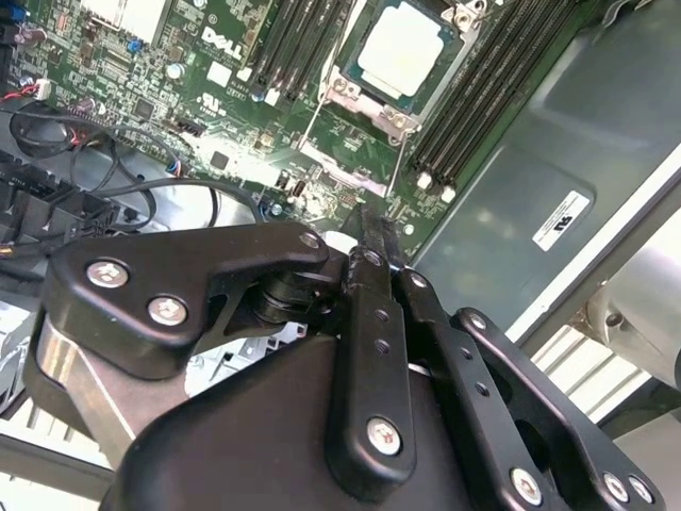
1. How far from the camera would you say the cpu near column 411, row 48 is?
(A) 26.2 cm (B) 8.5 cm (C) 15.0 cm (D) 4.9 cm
(A)
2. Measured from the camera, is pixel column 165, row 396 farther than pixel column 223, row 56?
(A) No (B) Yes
(A)
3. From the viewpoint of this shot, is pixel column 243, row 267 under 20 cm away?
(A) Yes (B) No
(A)
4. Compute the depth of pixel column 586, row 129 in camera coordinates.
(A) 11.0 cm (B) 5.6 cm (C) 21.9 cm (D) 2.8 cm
(C)
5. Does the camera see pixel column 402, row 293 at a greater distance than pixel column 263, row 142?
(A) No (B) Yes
(A)
